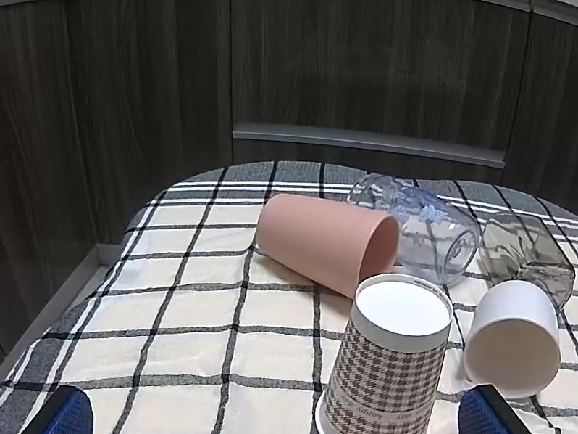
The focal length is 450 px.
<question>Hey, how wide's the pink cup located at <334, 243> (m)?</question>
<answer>0.065</answer>
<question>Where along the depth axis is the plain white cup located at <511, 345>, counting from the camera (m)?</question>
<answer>0.252</answer>
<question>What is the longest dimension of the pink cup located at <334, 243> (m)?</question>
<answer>0.119</answer>
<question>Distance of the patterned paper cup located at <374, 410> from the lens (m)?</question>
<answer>0.215</answer>
